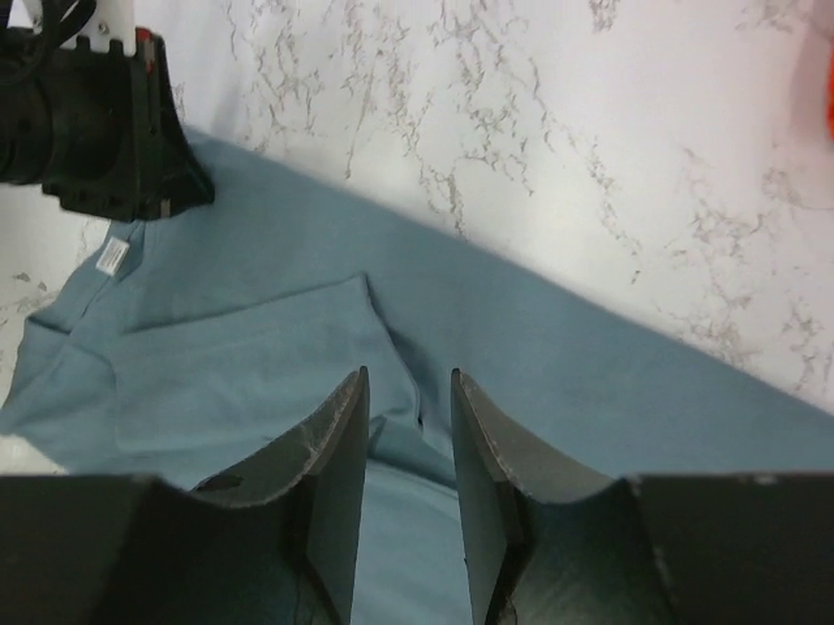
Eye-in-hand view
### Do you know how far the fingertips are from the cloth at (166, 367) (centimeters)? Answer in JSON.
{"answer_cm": 27.9}

